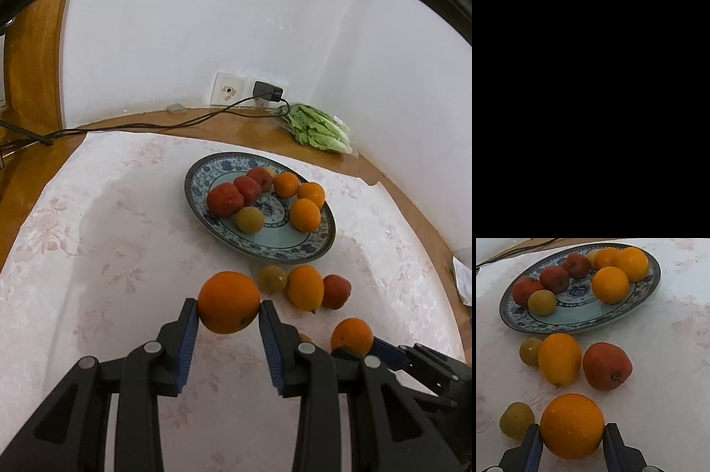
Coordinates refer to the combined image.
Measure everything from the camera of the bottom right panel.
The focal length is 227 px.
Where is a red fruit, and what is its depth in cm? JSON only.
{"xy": [607, 366], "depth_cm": 13.8}
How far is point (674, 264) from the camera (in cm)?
22.6
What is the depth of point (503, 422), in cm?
14.0
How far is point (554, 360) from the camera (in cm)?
15.0
